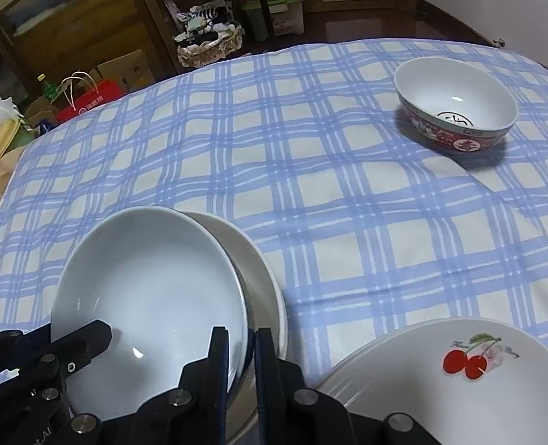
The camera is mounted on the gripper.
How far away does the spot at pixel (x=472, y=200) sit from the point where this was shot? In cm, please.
18.8

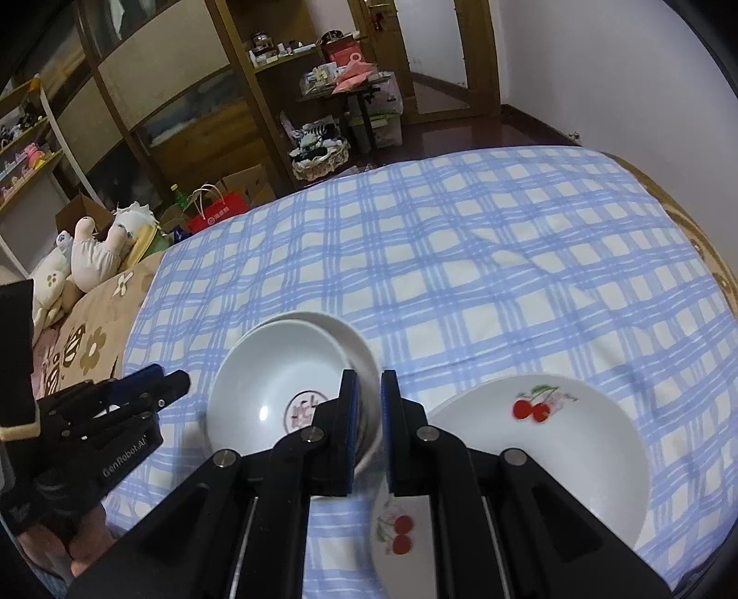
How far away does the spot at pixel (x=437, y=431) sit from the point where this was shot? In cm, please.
7.8

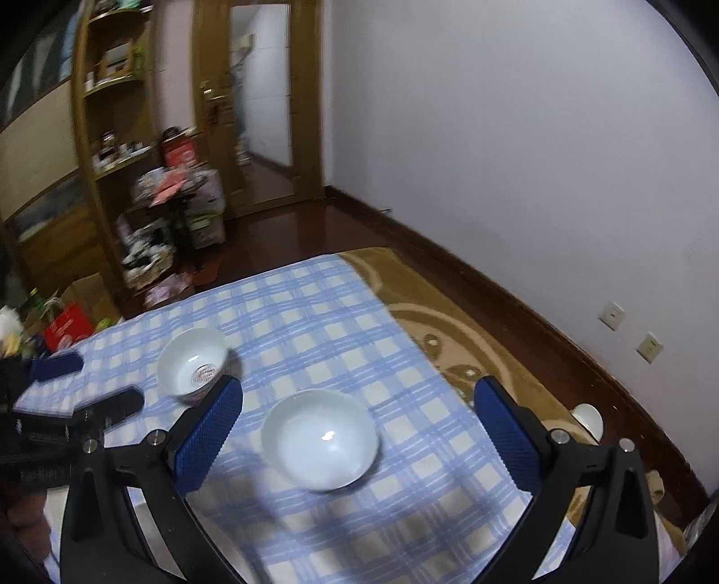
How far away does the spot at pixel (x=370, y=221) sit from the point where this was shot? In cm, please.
178.2

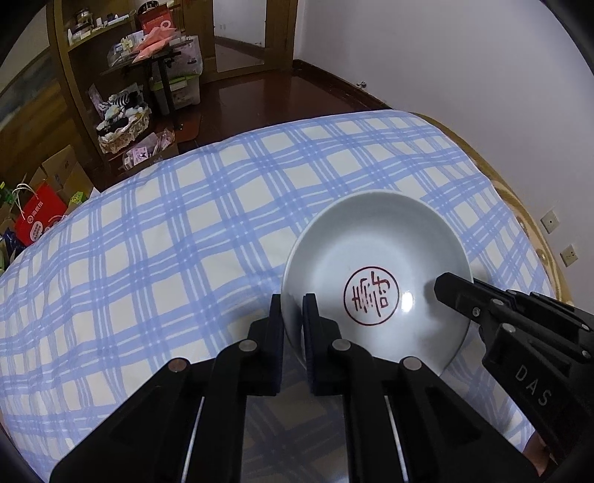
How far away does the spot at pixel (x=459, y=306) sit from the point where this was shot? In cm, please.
10.1

